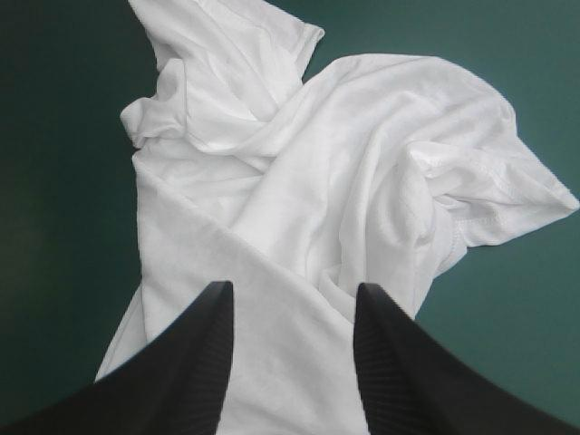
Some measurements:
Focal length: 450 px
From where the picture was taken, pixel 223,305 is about 10.5 cm away.
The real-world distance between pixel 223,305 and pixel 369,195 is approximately 22.3 cm.
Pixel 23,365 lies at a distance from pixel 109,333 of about 6.1 cm.
